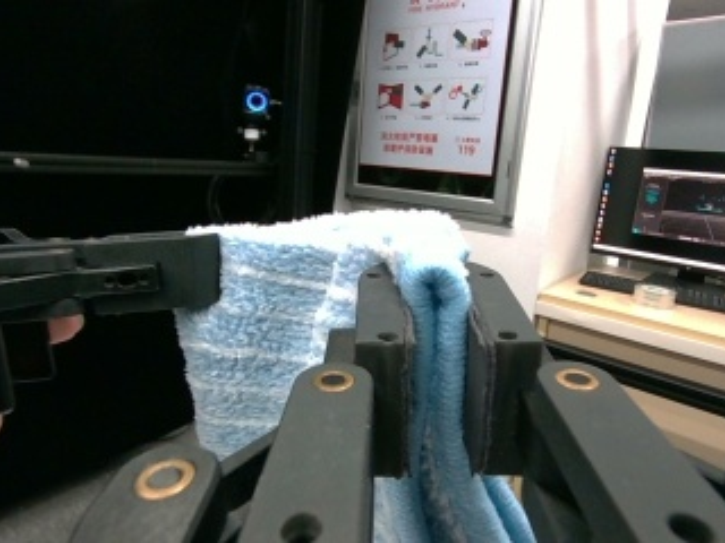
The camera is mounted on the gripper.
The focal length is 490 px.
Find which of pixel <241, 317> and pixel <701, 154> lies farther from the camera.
pixel <701, 154>
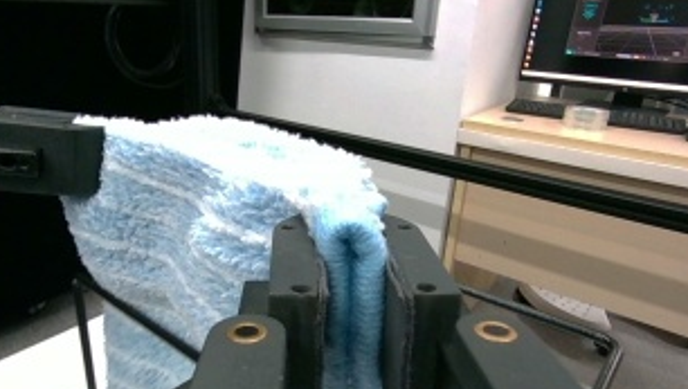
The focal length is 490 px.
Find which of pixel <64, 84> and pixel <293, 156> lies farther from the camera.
pixel <64, 84>
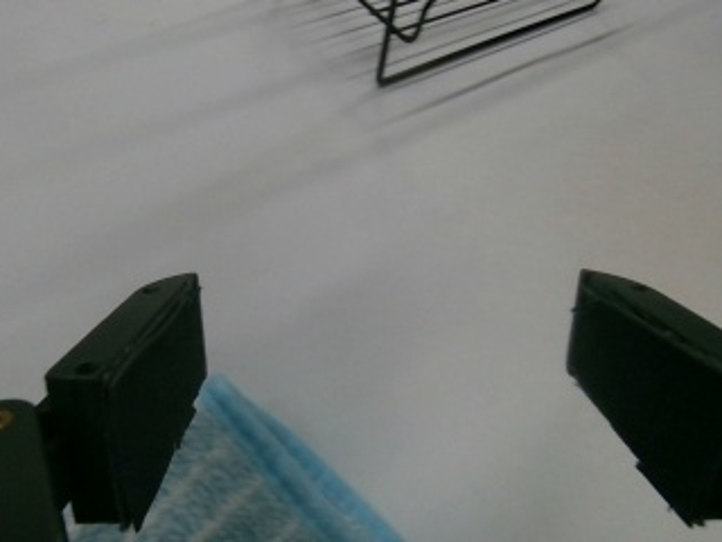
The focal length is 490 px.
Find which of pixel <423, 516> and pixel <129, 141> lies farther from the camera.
pixel <129, 141>
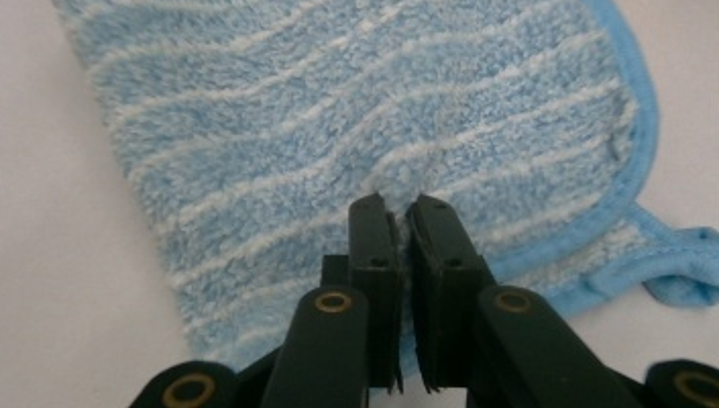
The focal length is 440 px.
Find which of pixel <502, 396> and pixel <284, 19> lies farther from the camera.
pixel <284, 19>
